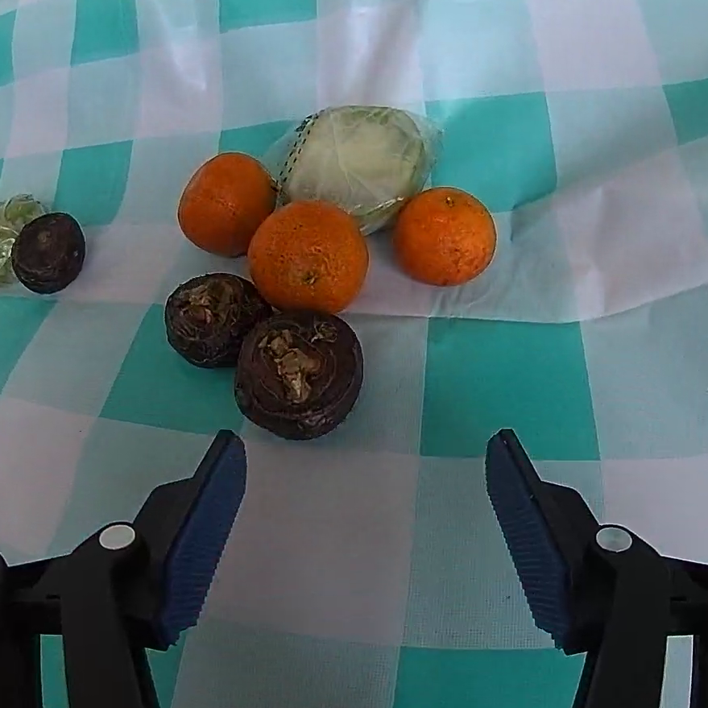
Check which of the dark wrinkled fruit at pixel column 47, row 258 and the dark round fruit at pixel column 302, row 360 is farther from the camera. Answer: The dark wrinkled fruit
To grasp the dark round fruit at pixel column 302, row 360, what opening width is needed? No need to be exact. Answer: Roughly 39 mm
